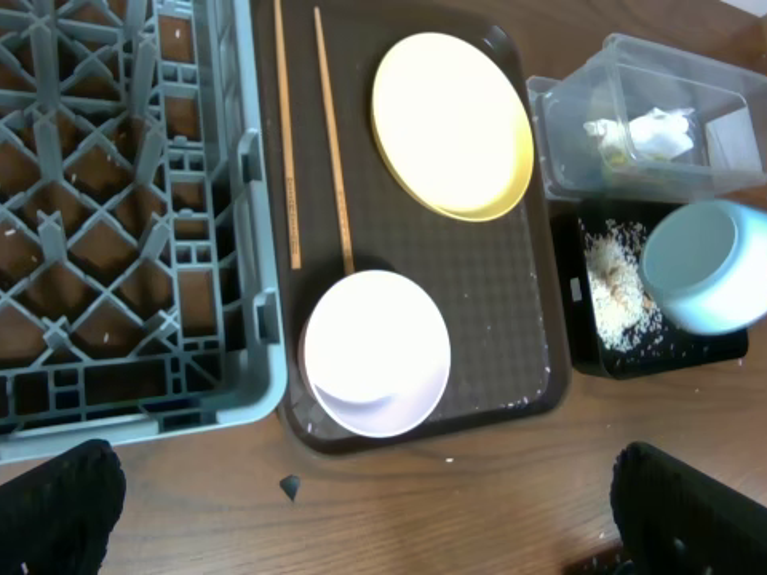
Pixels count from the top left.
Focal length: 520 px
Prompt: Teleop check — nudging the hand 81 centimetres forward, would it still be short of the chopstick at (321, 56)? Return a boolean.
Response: False

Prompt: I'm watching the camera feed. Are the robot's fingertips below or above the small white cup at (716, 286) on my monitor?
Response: Below

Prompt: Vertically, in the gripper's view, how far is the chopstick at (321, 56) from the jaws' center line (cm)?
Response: up 5.5

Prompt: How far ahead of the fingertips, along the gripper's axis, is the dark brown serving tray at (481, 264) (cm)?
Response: 38.4

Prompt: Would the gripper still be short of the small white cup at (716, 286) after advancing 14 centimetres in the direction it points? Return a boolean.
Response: True

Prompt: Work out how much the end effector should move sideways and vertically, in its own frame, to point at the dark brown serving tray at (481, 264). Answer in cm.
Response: right 11.6 and down 12.5

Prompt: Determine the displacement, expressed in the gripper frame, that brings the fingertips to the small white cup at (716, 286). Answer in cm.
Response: right 27.7, down 10.3 and forward 29.0

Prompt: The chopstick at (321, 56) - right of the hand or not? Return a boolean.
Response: False

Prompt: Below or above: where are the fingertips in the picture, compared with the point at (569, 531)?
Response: Above

